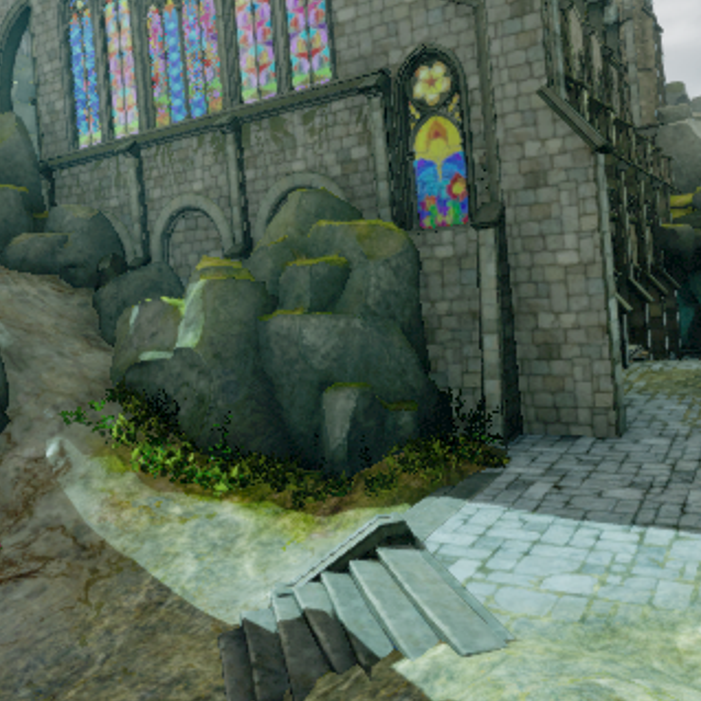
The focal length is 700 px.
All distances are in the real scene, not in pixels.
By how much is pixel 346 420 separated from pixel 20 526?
744cm

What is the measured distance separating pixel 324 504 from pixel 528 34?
13.3 meters

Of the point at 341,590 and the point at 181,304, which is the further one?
the point at 181,304

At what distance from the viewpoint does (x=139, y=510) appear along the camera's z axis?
52.3 ft

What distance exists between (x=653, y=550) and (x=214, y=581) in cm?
777

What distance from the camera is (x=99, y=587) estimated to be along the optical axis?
13.8 meters

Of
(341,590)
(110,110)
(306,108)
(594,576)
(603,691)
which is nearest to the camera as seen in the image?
(603,691)

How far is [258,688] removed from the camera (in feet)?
32.5

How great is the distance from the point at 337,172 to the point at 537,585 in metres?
14.6

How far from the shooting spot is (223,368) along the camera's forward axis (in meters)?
18.7

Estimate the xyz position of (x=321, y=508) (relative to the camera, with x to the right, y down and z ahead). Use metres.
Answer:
(-0.66, 3.45, 16.15)

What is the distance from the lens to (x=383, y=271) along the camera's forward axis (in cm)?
1836

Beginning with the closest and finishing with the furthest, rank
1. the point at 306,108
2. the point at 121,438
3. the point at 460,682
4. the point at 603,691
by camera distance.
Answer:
the point at 603,691 → the point at 460,682 → the point at 121,438 → the point at 306,108

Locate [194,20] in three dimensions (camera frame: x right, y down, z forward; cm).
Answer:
(-854, -1811, 3659)

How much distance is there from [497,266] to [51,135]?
2062 centimetres

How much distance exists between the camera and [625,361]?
97.3ft

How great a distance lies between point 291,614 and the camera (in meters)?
11.6

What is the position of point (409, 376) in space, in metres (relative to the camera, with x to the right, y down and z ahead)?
(1.51, 0.58, 18.29)

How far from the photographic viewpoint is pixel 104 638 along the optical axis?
12563 millimetres

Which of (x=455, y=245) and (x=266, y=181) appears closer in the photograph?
(x=455, y=245)

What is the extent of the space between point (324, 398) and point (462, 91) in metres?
9.59

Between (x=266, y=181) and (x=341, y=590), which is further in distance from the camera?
(x=266, y=181)

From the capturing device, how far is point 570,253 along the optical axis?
18.6 m
